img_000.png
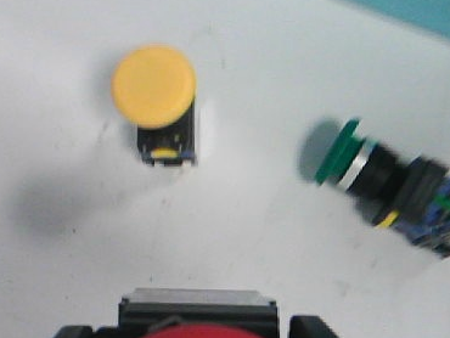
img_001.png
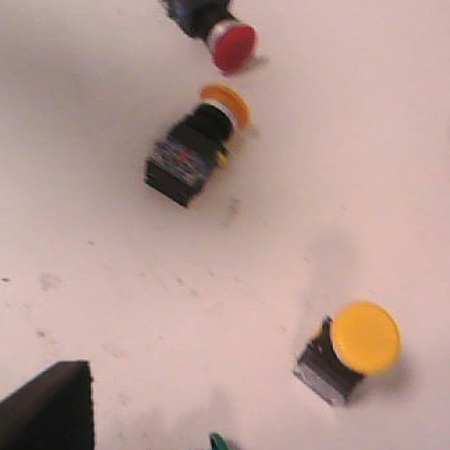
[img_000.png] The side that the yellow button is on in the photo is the left.
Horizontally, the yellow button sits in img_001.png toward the right.
